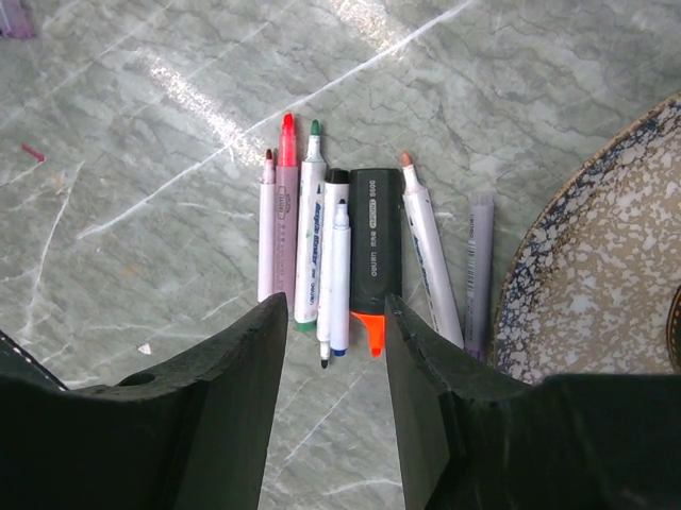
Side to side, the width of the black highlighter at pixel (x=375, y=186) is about 2.5 cm.
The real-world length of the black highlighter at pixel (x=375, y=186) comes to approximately 9.9 cm.
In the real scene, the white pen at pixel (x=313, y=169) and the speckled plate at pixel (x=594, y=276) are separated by 14.3 cm, point to point.
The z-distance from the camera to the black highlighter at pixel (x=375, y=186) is 20.1 cm.
